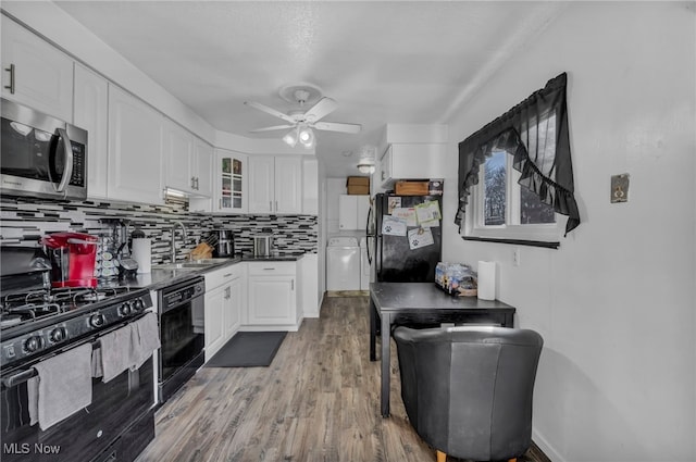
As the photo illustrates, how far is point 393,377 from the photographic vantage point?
258 cm

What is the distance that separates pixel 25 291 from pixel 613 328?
2650 millimetres

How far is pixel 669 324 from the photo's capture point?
104 centimetres

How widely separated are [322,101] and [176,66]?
3.49 ft

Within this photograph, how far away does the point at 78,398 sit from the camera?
124 centimetres

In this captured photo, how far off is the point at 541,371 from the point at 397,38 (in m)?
2.05

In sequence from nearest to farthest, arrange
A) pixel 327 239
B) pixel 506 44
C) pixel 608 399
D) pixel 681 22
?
pixel 681 22
pixel 608 399
pixel 506 44
pixel 327 239

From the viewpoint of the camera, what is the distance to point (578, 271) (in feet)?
4.67

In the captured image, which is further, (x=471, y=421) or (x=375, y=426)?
(x=375, y=426)

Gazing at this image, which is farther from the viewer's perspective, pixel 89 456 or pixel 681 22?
pixel 89 456

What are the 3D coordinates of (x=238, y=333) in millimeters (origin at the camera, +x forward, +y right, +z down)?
(3527, -1251, 1170)

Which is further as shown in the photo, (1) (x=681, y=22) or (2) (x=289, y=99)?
(2) (x=289, y=99)

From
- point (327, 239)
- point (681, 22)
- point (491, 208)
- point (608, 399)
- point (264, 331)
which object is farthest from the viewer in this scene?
point (327, 239)

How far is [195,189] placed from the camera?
10.2ft

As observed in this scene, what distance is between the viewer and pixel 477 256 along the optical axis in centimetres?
245

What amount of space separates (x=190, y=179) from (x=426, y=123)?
2424 mm

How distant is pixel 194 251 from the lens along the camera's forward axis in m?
3.45

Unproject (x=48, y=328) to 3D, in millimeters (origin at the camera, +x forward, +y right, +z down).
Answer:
(1180, -1147, 375)

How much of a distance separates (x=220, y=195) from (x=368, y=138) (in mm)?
1876

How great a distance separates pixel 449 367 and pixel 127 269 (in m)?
2.23

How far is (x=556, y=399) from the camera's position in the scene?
157cm

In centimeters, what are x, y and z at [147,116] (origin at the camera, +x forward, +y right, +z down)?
(233, -152, -87)

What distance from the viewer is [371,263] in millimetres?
4055
